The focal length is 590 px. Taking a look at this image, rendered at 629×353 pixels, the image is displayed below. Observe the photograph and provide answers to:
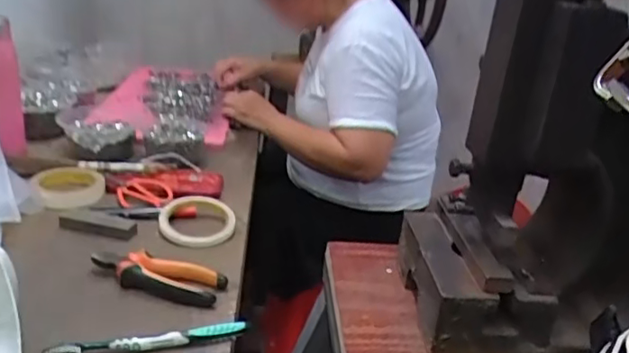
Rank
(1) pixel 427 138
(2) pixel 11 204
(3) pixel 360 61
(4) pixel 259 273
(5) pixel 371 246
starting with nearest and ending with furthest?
(2) pixel 11 204 < (5) pixel 371 246 < (3) pixel 360 61 < (1) pixel 427 138 < (4) pixel 259 273

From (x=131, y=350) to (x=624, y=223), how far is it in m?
0.524

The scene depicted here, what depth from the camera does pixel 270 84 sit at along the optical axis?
5.487 ft

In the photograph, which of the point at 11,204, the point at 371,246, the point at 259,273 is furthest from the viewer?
the point at 259,273

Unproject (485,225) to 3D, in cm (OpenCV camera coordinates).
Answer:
(19.6, 5.6, 67.3)

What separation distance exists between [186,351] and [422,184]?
2.661 feet

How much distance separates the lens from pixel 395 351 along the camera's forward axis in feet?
2.099

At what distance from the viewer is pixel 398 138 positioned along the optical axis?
45.45 inches

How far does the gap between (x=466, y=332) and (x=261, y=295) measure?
84.8 cm

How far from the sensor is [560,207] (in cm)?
69.8

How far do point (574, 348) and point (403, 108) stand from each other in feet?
1.982

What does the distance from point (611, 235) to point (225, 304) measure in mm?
423

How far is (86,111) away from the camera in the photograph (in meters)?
0.999

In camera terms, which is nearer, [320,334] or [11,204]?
[11,204]

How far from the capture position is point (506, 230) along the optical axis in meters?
0.636

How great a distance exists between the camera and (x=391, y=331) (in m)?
0.669

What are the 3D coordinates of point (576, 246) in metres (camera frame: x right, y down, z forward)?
(0.285, 0.076, 0.639)

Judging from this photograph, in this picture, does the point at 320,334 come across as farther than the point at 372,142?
No

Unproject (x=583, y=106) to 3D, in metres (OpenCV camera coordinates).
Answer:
(0.256, -0.067, 0.559)

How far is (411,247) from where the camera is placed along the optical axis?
73.7 centimetres

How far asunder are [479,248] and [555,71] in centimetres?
23.6

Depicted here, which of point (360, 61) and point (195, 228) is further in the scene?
point (360, 61)

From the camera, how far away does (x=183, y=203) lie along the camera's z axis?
81.8 centimetres
